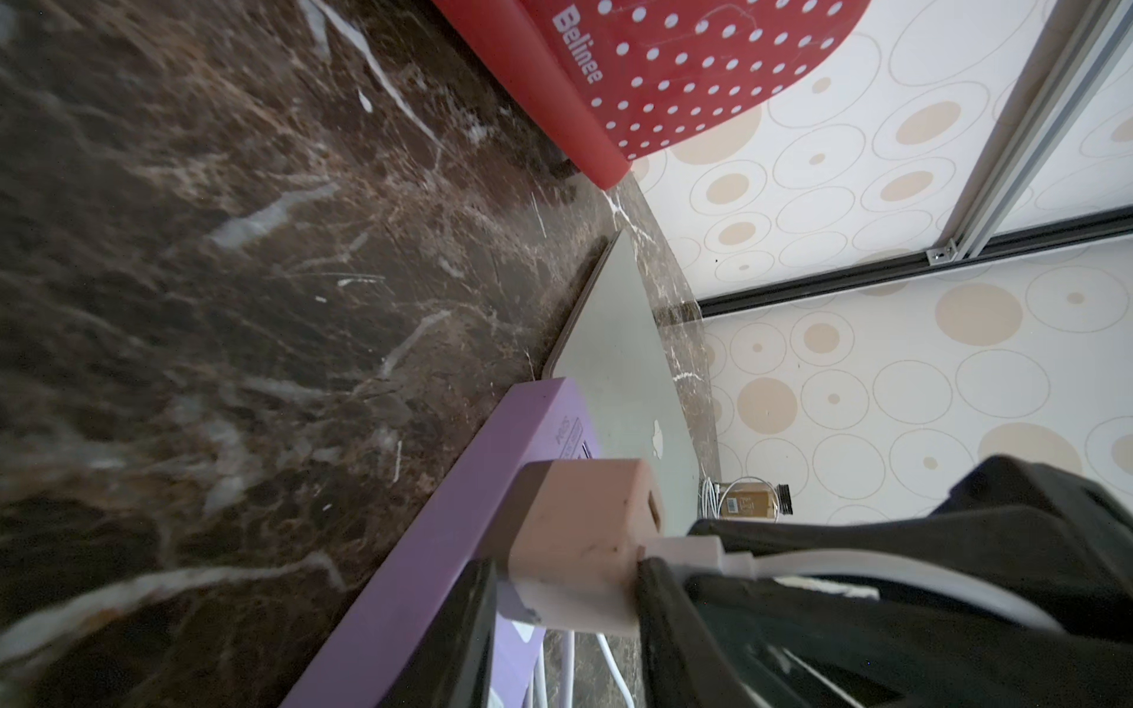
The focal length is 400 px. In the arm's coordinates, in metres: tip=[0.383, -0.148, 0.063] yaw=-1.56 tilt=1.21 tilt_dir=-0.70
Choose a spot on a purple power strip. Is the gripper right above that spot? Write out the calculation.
Purple power strip: at (537, 426)
Where the gripper would land: (561, 578)
Offset right in the picture ≈ 0.036 m, ignoring height (the point only appears left of the landing spot because of the viewpoint)
Offset up in the picture ≈ 0.042 m
Picture right, in the arm's axes = (cos(yaw), sin(yaw)) = (cos(-1.56), sin(-1.56)) = (0.011, -1.000)
Picture up, in the arm's axes = (-sin(yaw), cos(yaw)) = (1.000, 0.011)
Move = offset right × picture right + offset up × picture up = 0.036 × (0.011, -1.000) + 0.042 × (1.000, 0.011) = (0.042, -0.036) m
Target = tip + move = (0.383, -0.148) + (0.042, -0.036) = (0.425, -0.184) m
Length of the move = √(0.042² + (-0.036)²) = 0.055 m
Lined up (within 0.02 m)? 0.055 ≥ 0.02, so no
